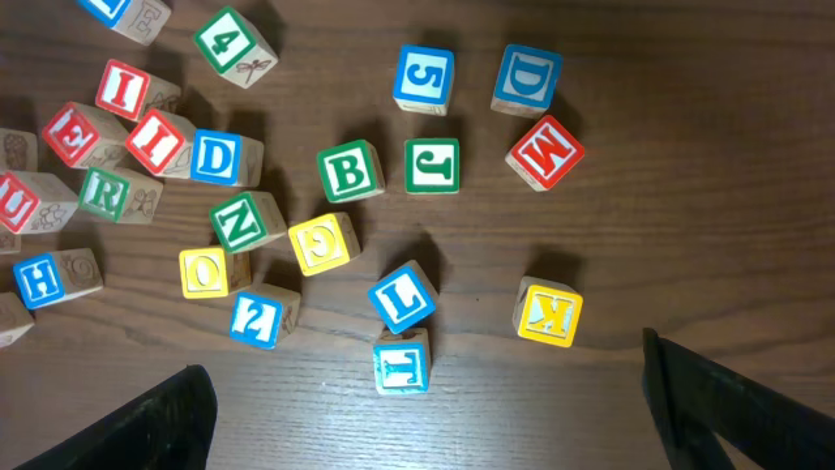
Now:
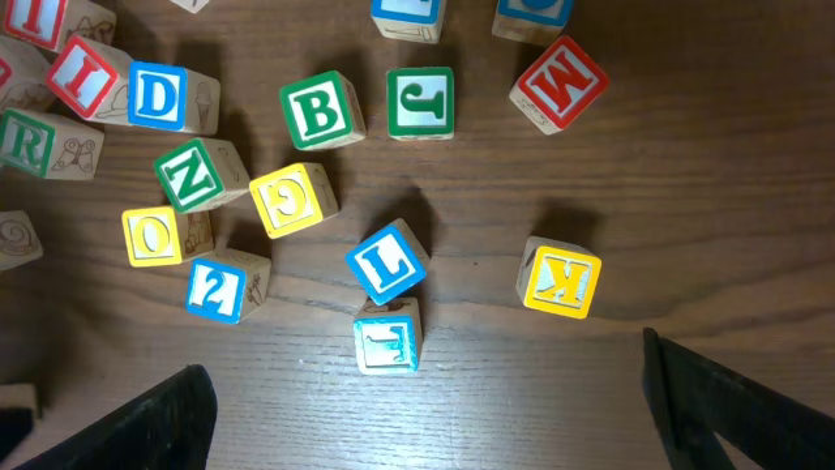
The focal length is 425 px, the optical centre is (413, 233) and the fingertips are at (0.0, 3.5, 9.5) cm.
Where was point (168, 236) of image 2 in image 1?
[217, 272]
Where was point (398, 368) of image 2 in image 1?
[411, 389]
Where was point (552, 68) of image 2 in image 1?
[539, 140]
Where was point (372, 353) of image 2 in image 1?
[388, 375]
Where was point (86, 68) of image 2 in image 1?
[159, 134]
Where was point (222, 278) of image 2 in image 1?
[261, 309]
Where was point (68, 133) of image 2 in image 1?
[138, 185]
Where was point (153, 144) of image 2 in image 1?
[203, 193]
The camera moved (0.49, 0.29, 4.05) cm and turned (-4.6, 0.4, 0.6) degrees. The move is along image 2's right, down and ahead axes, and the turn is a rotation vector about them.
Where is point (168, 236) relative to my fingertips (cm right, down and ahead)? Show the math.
Same point in image 1: (217, 272)
Lens distortion: small
Corrected for the turn = (217, 272) rotated by (4.6, -0.4, -0.6) degrees = (214, 240)
Disparity in x = 214 - 168 = 46 px
Pixels from centre = 214 - 413 = -199 px
Depth = (focal length · move right - pixels from centre · move ahead) / disparity = (425 · 0.49 - (-199) · 4.05) / 46 = (208.25 - (-805.95)) / 46 = 1014.2 / 46 = 22.0 cm
Right of the camera = (x - centre x) · depth / focal length = (168 - 413) · 22.0 / 425 = -12.7 cm
Down from the camera = (y - centre y) · depth / focal length = (236 - 233) · 22.0 / 425 = 0.2 cm
From the fingertips = (right, down, depth) - fingertips = (-12.7, 0.2, 22.0) - (0.0, 3.5, 9.5) = (-12.7, -3.3, 12.5) cm
Between the fingers? no
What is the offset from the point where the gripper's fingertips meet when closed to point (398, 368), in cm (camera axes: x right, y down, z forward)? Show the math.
Same point in image 1: (411, 389)
Lens distortion: small
Corrected for the turn = (411, 389) rotated by (4.6, -0.4, -0.6) degrees = (410, 351)
Disparity in y = 351 - 368 = -17 px
Pixels from centre = 351 - 233 = 118 px
Depth = (focal length · move down - pixels from centre · move ahead) / disparity = (425 · 0.29 - 118 · 4.05) / (-17) = (123.25 - 477.9) / (-17) = -354.65 / (-17) = 20.9 cm
Right of the camera = (x - centre x) · depth / focal length = (398 - 413) · 20.9 / 425 = -0.7 cm
Down from the camera = (y - centre y) · depth / focal length = (368 - 233) · 20.9 / 425 = 6.6 cm
From the fingertips = (right, down, depth) - fingertips = (-0.7, 6.6, 20.9) - (0.0, 3.5, 9.5) = (-0.7, 3.1, 11.4) cm
Between the fingers? no
